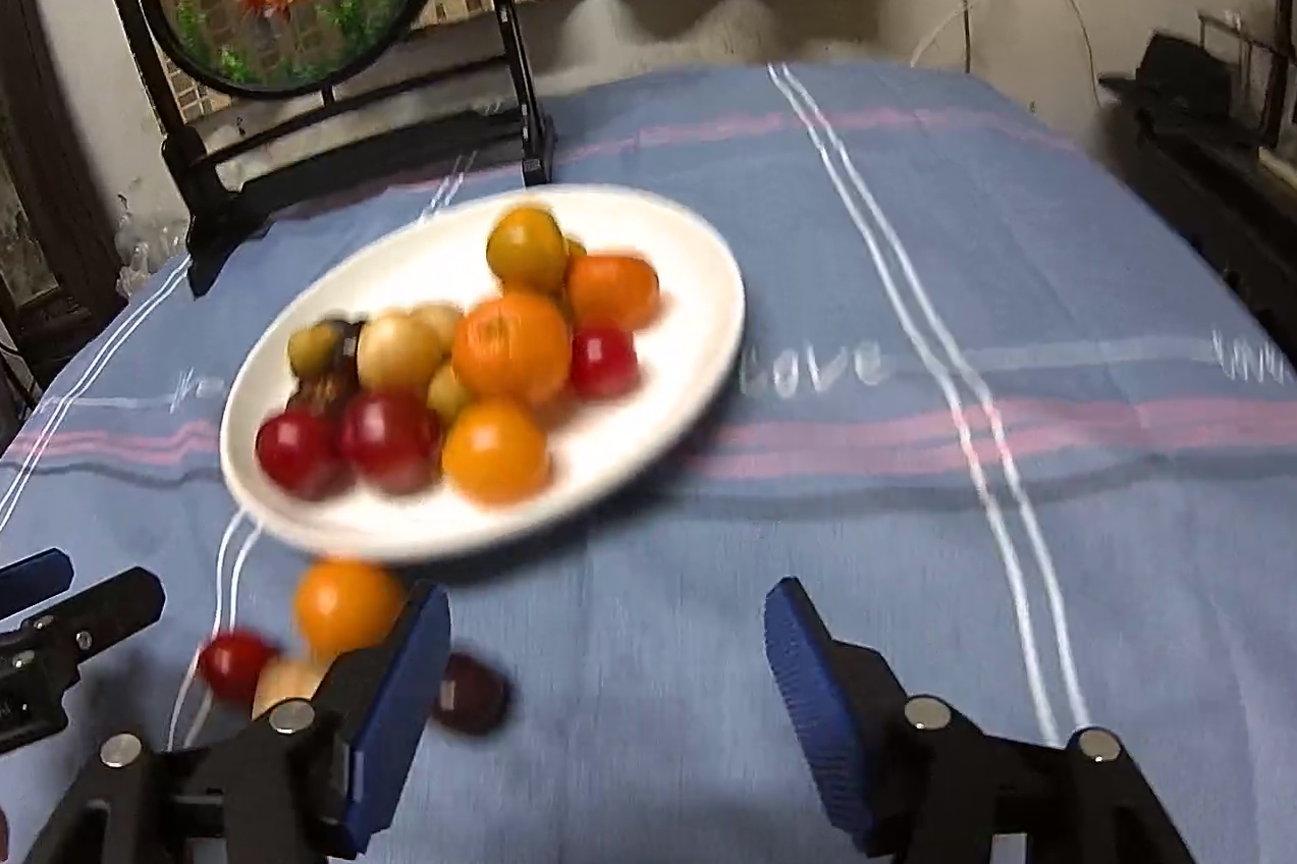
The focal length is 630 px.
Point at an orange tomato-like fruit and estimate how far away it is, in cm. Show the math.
Location: (515, 344)
Endpoints: (455, 340), (570, 352)
Apparent size = √((570 - 455)² + (352 - 340)²) = 116 px
True size ≈ 4.4 cm
Depth = focal length · true size / apparent size = 630 · 4.4 / 116 = 23.9 cm
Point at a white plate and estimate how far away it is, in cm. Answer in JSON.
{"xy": [429, 262], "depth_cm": 36.1}
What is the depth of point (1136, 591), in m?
0.150
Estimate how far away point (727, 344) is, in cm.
23.1
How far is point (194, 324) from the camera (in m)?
0.440
